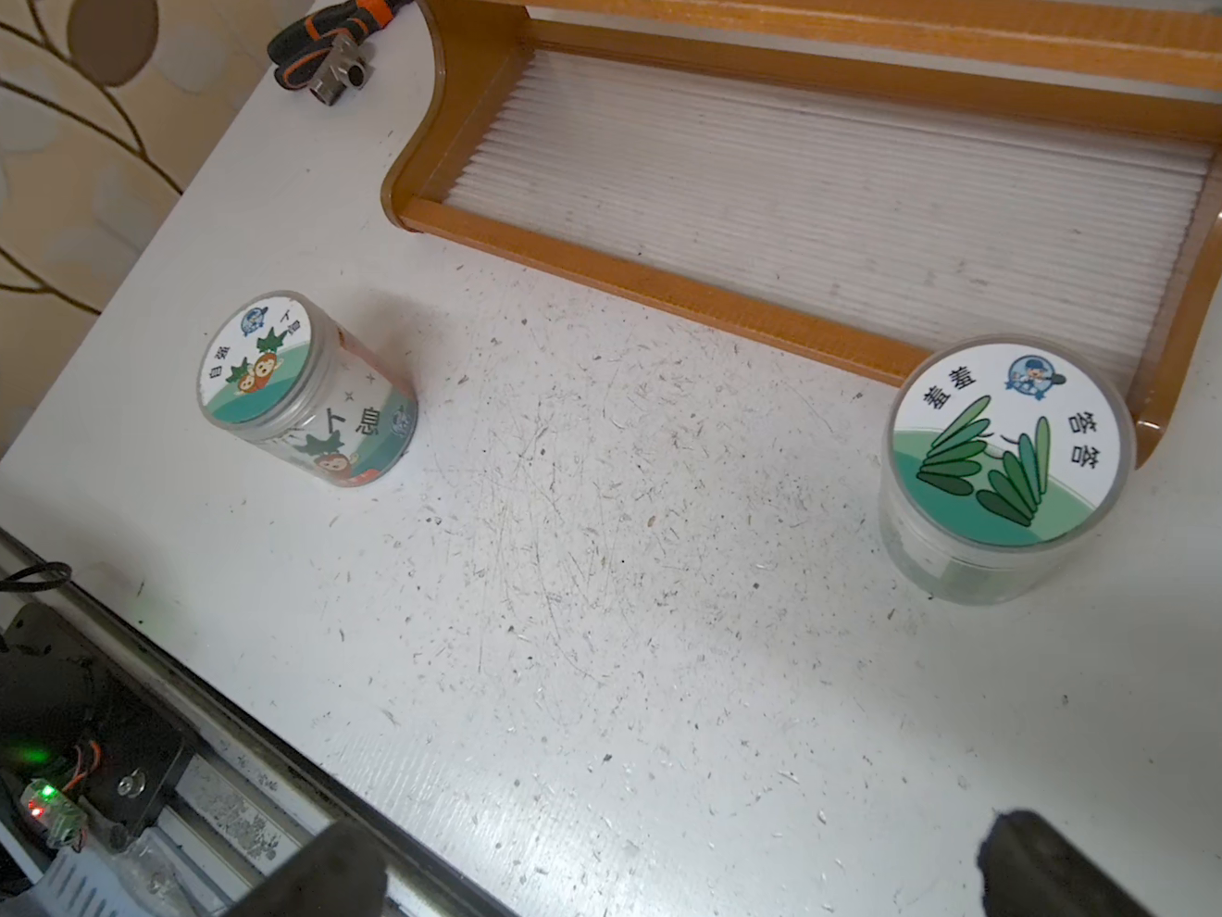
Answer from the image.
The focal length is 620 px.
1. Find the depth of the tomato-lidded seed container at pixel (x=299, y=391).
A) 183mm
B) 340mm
B
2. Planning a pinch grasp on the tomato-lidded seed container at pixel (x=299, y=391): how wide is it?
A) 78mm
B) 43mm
A
